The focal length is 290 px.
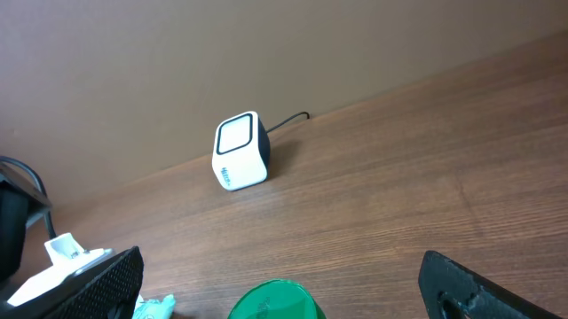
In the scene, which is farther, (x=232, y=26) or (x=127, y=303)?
(x=232, y=26)

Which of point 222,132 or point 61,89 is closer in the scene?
point 222,132

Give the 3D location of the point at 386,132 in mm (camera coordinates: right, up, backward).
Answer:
(165, 41, -450)

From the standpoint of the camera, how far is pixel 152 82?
2.064ft

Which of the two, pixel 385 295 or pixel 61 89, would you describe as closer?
pixel 385 295

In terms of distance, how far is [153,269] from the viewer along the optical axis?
416 millimetres

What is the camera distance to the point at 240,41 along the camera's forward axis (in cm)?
55.8

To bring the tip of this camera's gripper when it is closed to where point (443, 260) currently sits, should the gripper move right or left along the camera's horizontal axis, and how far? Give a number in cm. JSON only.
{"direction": "right", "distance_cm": 4.7}

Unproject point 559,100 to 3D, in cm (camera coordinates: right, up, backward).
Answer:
(33.6, 7.0, -34.4)

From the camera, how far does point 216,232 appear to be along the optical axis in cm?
42.4

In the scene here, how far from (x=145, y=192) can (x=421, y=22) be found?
670mm

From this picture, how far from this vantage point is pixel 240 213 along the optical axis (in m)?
0.44

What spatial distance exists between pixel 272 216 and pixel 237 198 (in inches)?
3.98

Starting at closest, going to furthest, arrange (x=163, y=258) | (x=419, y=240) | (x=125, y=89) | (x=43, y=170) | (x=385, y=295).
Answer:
(x=385, y=295) < (x=419, y=240) < (x=163, y=258) < (x=125, y=89) < (x=43, y=170)

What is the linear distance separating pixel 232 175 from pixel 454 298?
0.43m

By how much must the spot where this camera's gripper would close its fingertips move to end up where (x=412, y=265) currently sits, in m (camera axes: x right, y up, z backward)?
(0.117, -0.061, -0.161)

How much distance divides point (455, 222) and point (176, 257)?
0.36 metres

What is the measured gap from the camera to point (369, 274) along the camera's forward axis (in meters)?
0.27

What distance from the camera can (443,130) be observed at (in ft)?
1.29

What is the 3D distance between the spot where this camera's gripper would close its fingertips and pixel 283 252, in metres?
0.25

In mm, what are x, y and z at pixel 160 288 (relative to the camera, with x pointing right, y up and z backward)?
(-158, -170, -374)

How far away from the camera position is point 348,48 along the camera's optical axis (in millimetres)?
540

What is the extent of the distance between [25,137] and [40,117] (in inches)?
4.06

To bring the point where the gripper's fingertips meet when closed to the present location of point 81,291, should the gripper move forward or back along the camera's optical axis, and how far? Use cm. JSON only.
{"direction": "back", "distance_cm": 2.8}

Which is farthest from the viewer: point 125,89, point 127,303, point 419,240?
point 125,89

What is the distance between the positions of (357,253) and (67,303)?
0.878 ft

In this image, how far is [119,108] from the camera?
2.224ft
